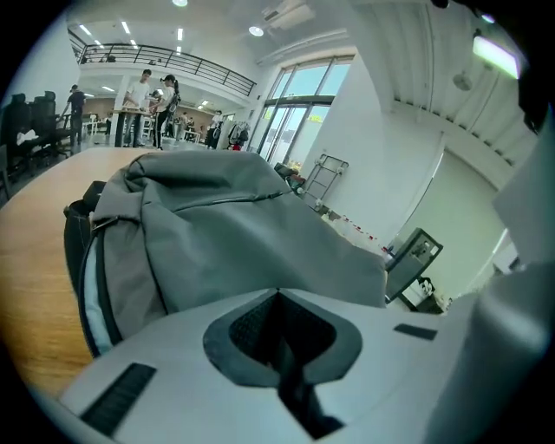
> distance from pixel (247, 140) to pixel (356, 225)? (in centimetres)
503.2 centimetres
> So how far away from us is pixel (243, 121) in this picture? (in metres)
4.480 metres
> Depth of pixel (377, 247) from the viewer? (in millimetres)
1759 millimetres
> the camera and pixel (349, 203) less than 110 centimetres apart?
no
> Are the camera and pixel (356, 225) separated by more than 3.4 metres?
no
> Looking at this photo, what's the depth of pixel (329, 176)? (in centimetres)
237.7 centimetres
